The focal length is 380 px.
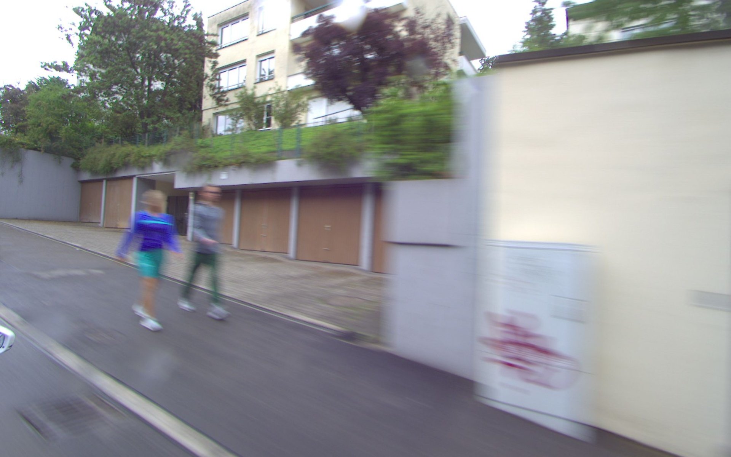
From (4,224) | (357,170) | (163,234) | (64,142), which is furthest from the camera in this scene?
(64,142)

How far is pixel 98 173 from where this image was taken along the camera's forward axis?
1874cm

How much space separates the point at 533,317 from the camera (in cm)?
326

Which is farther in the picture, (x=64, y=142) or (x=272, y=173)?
(x=64, y=142)

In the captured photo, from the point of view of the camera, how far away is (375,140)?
4534mm

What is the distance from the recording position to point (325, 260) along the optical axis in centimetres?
1216

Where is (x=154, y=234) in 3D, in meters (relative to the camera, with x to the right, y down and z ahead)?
(-2.72, -0.05, 4.80)

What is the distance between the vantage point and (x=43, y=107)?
1906 cm

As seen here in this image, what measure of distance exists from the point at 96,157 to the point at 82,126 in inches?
180

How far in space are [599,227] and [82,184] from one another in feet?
81.9

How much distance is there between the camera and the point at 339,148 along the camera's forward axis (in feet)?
34.6

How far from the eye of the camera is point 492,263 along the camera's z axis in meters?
3.82

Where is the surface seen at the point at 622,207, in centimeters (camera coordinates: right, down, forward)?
(224, -26, 330)

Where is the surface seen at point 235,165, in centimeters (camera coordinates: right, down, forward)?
(-467, -250, 1335)

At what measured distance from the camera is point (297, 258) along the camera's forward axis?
12767 mm

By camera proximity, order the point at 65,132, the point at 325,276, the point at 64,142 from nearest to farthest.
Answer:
the point at 325,276 → the point at 65,132 → the point at 64,142

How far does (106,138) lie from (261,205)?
16199 mm

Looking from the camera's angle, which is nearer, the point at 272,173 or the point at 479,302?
the point at 479,302

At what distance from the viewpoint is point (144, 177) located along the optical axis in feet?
56.3

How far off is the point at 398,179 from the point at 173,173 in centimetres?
1416

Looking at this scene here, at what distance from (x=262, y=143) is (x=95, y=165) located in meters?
9.39

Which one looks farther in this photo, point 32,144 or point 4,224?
point 32,144

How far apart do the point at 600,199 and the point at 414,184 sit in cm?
180
